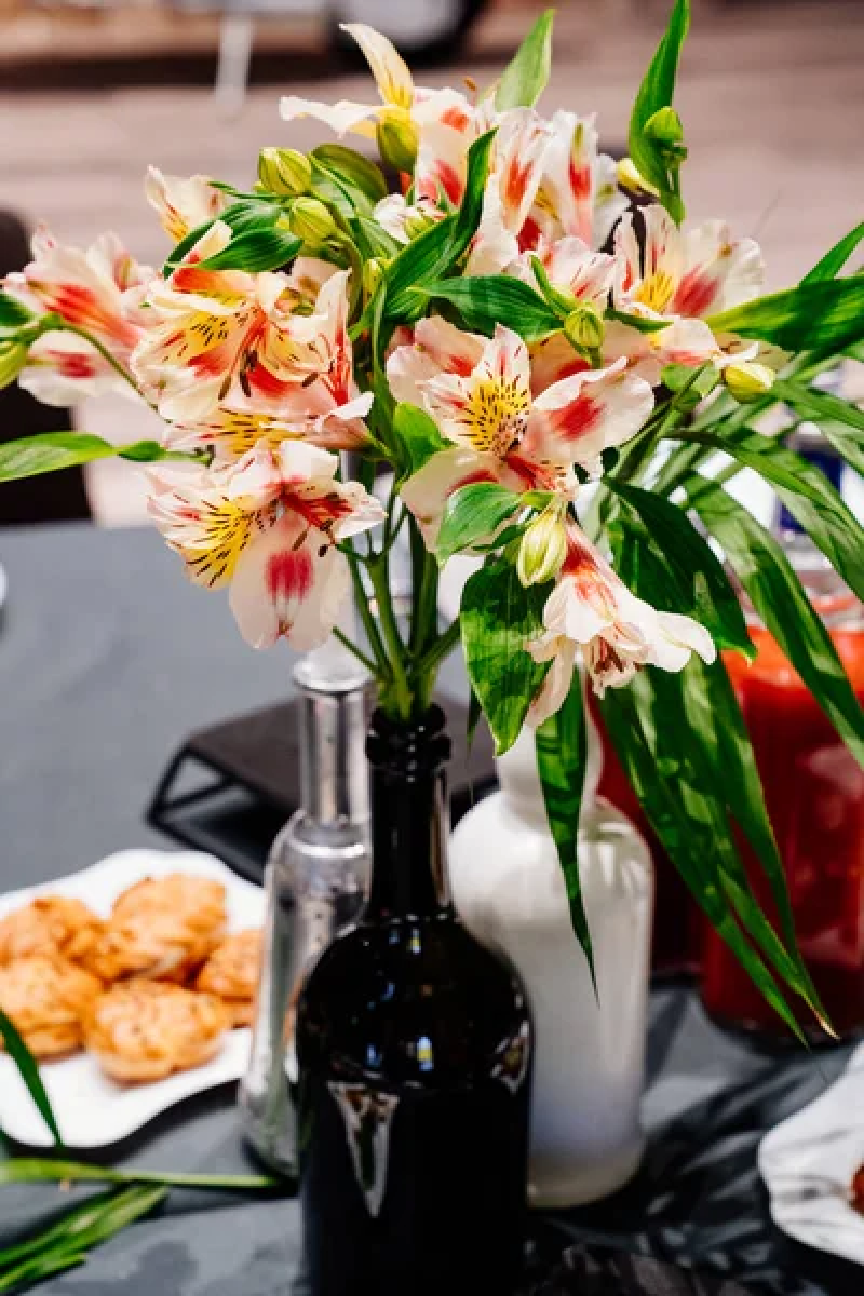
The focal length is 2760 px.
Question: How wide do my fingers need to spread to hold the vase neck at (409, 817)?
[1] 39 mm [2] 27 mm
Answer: [2]

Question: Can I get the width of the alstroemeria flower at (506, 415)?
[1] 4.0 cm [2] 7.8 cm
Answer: [2]

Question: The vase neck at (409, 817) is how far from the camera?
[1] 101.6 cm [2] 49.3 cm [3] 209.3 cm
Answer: [1]

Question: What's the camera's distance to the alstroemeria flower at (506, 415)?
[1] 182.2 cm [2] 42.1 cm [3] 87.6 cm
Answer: [3]

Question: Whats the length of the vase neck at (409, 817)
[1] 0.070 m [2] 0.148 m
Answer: [1]

